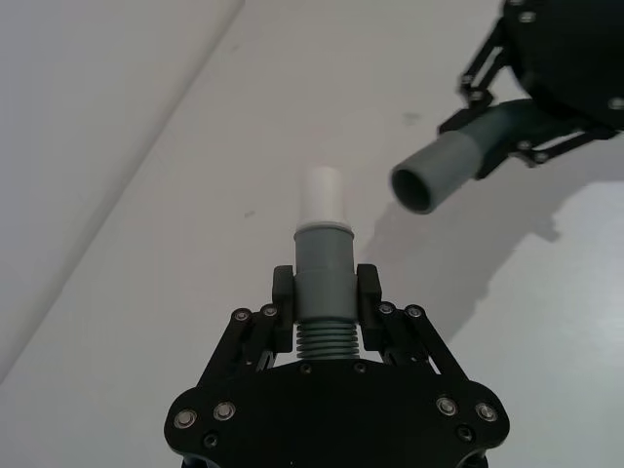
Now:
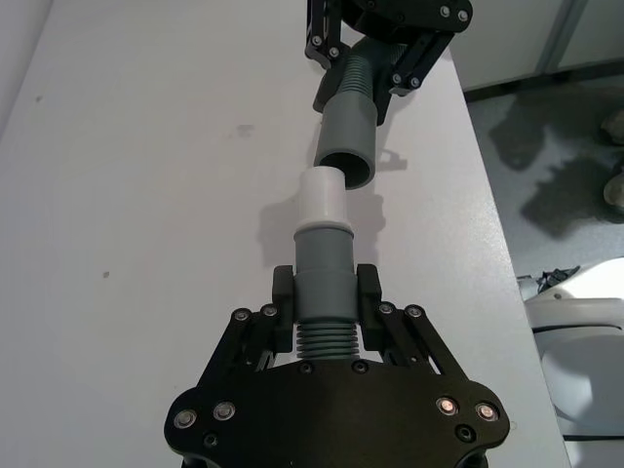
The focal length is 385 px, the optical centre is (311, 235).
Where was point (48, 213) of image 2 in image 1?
[223, 152]
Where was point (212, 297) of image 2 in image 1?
hidden
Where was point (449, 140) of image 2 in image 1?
out of view
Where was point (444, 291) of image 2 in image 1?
[588, 343]
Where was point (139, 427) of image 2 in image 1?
hidden
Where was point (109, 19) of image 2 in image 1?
out of view
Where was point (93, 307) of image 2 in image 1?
[238, 243]
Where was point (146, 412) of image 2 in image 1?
hidden
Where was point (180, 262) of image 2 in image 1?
hidden
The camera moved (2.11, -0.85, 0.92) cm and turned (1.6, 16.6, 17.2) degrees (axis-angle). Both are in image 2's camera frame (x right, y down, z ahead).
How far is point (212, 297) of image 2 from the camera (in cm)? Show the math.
Same point in image 1: hidden, so can't triangulate
Depth ≈ 30.5 cm
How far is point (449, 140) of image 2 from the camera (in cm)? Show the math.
Same point in image 1: out of view, so can't triangulate
Depth ≈ 34.8 cm
